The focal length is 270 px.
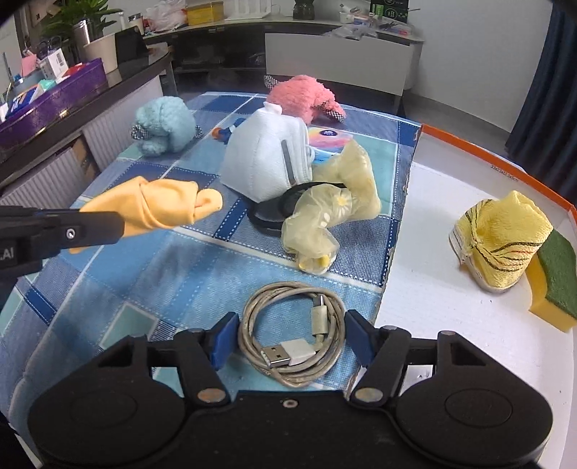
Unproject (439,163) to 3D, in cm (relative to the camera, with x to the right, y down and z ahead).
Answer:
(16.3, -9.7, 24.9)

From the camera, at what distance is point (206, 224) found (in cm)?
21.1

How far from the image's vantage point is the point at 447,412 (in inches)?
1.76

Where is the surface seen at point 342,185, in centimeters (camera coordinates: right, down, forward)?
(3.5, -4.5, 17.6)

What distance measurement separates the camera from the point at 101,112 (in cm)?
35.3

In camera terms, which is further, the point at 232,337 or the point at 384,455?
the point at 232,337

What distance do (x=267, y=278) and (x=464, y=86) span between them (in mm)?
1620

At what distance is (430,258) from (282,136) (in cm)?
14.9

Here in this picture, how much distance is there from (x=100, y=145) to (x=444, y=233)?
617 mm

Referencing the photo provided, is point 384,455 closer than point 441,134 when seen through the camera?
Yes

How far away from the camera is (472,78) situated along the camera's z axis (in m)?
0.985

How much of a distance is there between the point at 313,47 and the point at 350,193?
1.037 meters

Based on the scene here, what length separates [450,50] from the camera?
0.918 m

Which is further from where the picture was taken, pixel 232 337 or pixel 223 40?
pixel 223 40

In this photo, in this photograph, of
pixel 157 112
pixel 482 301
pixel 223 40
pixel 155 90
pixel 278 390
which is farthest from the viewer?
pixel 223 40

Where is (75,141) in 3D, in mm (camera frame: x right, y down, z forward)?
(-443, -230, 388)

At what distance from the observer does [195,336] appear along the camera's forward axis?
0.094 m

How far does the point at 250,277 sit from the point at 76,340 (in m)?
0.146

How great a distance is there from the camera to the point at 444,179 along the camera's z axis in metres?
0.248

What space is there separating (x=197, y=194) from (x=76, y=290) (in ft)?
0.470

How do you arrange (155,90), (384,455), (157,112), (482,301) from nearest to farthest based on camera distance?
(384,455), (482,301), (157,112), (155,90)

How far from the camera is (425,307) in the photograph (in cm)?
16.6

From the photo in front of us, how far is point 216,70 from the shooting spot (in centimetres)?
115.0
